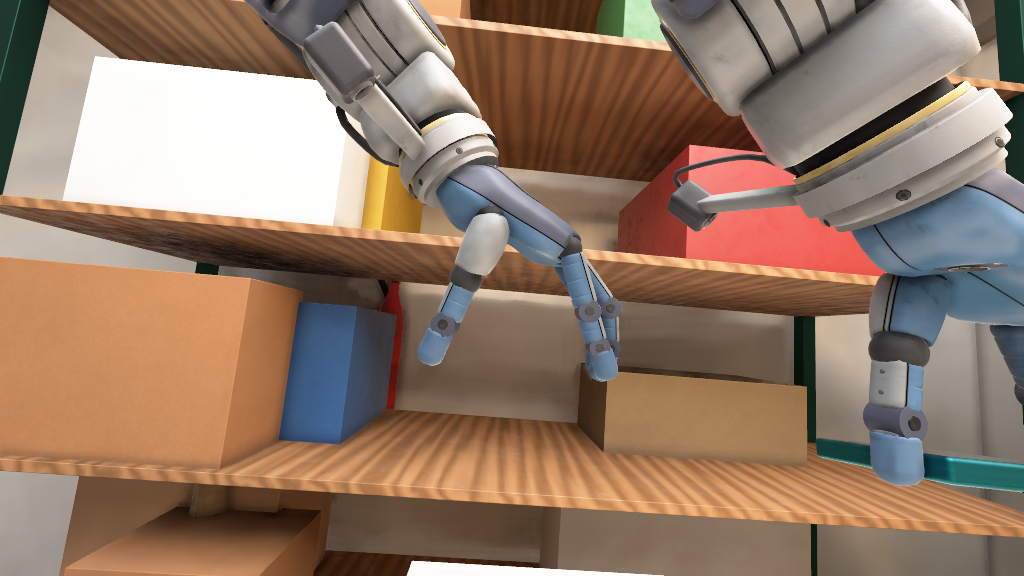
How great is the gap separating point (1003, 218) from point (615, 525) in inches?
49.47

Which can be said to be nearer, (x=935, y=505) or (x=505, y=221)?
(x=505, y=221)

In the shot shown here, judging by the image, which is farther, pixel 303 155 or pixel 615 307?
pixel 303 155

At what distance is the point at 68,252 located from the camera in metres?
1.586

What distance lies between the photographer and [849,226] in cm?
16.6

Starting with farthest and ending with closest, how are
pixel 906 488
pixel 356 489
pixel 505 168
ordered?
pixel 505 168 → pixel 906 488 → pixel 356 489

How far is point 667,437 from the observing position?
1.151m

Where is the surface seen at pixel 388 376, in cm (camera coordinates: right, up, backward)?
(-44.5, -31.9, -144.8)

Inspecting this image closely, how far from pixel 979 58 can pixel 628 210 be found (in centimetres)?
191.5

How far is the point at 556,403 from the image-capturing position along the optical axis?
63.66 inches

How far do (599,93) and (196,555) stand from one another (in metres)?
1.418

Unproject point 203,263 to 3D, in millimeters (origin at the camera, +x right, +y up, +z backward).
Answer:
(-1134, 90, -1476)

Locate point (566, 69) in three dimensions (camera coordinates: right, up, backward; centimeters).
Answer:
(13.7, 54.9, -100.9)

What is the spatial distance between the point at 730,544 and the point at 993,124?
140.0 centimetres

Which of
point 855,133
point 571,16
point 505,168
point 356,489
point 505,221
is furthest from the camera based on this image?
point 505,168

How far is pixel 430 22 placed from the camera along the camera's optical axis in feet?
0.813

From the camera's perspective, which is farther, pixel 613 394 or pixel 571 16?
pixel 571 16

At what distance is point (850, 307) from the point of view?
1.239m

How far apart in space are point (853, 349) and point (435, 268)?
5.874 feet

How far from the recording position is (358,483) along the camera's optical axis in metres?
0.775

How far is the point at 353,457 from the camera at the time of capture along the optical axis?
0.918 metres

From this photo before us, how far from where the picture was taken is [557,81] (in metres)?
1.059

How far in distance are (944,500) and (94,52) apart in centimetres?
324.5
